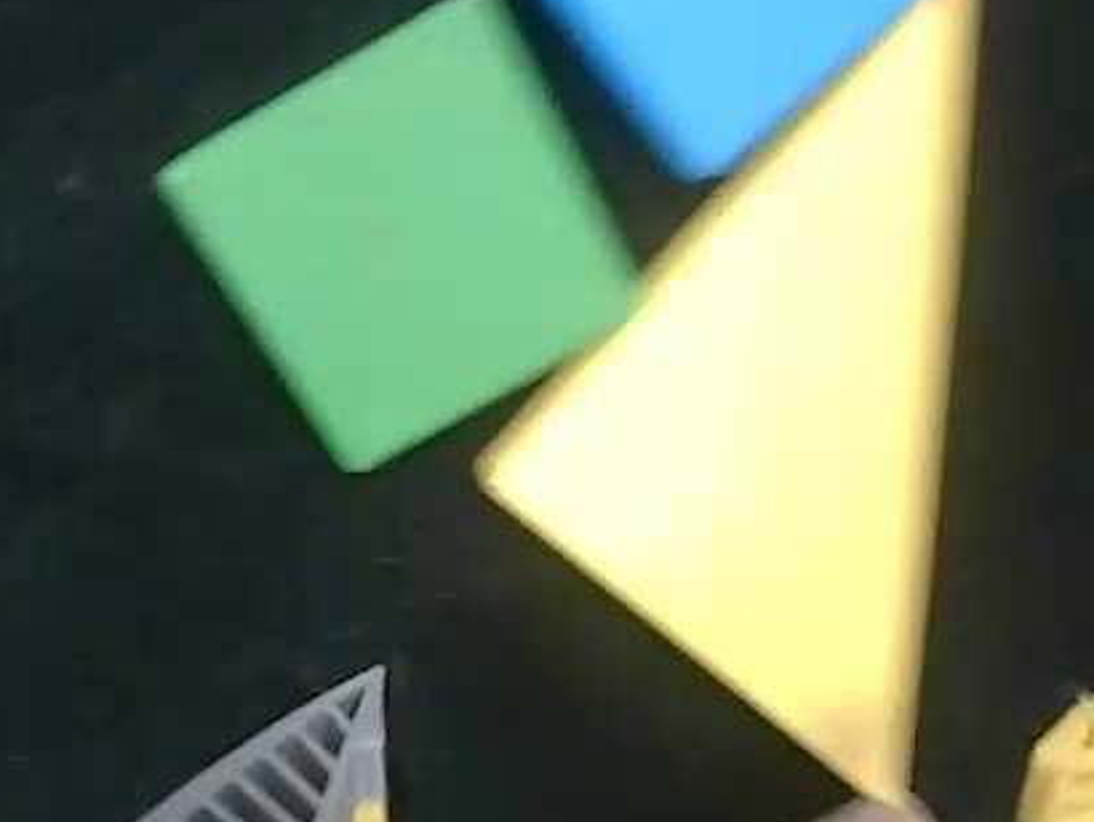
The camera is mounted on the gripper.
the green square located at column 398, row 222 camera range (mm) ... 121
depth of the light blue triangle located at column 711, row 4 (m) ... 0.12
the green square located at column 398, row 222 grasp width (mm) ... 39
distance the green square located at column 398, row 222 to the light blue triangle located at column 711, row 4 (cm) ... 4
